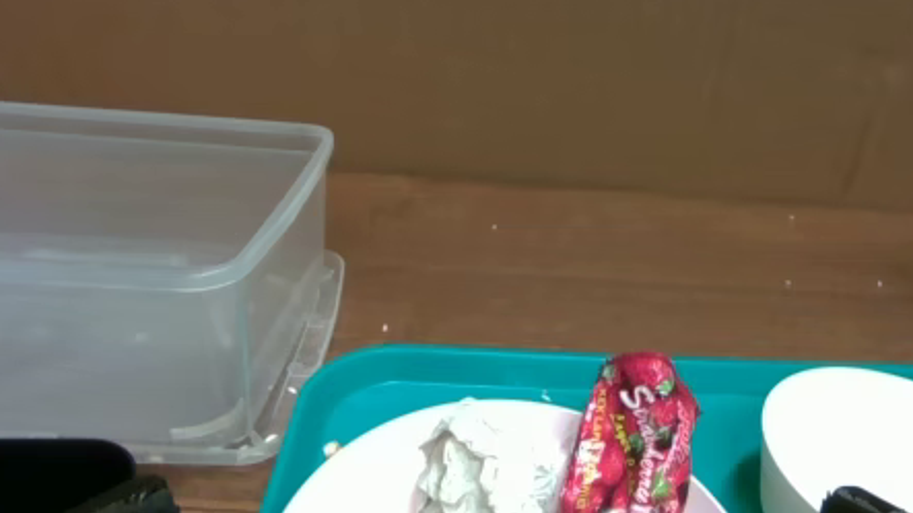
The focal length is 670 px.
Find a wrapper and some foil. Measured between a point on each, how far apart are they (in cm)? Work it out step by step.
Wrapper: pixel (623, 501), depth ≈ 25.0 cm
Foil: pixel (489, 491), depth ≈ 25.9 cm
Offset in the image plane ≈ 5.0 cm
Depth offset = 25.9 - 25.0 = 0.9 cm
Straight-line distance = sqrt(offset in the image plane^2 + depth offset^2) = sqrt(5.0^2 + 0.9^2) = 5.1 cm
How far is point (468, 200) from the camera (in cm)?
57.5
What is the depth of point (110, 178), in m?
0.41
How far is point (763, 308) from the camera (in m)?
0.46
